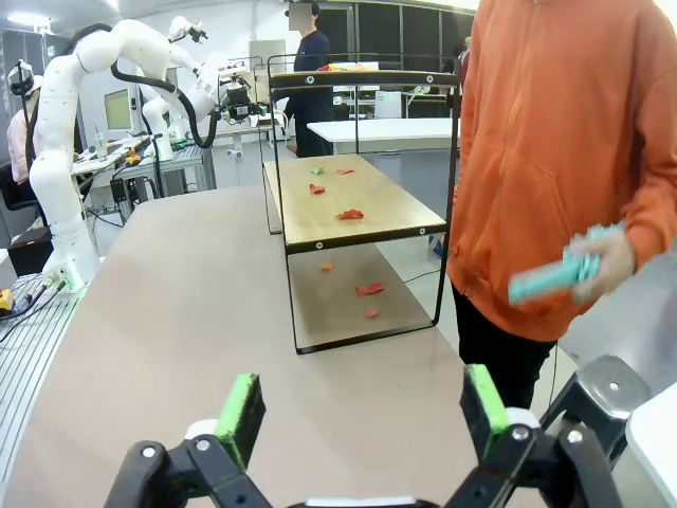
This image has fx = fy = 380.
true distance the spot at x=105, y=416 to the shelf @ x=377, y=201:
468 mm
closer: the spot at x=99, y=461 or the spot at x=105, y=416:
the spot at x=99, y=461
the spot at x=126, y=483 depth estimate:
75 mm
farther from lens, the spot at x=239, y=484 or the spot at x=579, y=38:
the spot at x=579, y=38
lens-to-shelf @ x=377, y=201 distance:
534 mm
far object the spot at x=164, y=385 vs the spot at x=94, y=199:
the spot at x=94, y=199
